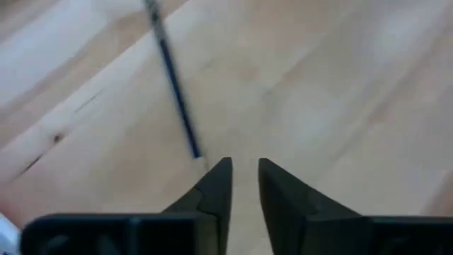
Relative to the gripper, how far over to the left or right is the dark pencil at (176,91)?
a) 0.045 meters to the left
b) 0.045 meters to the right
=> a) 0.045 meters to the left
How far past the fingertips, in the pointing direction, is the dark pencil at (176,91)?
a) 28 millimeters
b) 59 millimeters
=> b) 59 millimeters
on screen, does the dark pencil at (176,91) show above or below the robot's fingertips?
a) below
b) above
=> b) above
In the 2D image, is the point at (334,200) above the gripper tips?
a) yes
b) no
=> b) no
